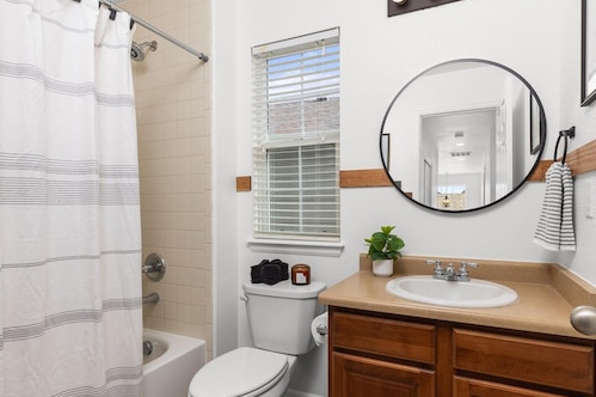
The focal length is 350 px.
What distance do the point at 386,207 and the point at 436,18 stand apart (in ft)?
3.07

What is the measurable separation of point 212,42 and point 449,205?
1570mm

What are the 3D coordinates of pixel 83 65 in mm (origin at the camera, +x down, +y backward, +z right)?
(-526, -1474, -854)

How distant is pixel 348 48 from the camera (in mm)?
1920

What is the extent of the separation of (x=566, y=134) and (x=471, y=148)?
378mm

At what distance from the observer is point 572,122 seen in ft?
4.35

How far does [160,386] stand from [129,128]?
124cm

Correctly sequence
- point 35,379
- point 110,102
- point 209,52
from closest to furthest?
point 35,379 → point 110,102 → point 209,52

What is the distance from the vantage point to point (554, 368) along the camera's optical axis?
98 centimetres

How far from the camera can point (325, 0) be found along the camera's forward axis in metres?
2.00

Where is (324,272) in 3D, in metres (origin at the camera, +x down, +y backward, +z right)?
(0.41, -1.94, 0.15)

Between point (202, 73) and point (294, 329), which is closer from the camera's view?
point (294, 329)

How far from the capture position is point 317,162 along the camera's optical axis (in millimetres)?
2070

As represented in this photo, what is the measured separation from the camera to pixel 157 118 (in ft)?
7.30

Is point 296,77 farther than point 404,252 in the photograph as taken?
Yes

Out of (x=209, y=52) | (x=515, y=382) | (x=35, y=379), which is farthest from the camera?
(x=209, y=52)

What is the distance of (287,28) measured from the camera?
2110 mm

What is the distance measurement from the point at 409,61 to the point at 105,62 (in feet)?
4.60

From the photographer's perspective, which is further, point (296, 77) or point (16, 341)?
point (296, 77)

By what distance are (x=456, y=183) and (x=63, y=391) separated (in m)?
1.86

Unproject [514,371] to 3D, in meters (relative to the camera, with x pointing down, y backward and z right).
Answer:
(0.53, -1.04, 0.67)

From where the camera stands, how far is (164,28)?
2244mm

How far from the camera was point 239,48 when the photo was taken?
2.26 m
